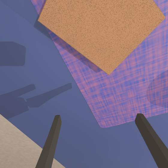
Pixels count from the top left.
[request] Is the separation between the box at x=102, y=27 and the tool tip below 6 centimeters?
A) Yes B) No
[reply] B
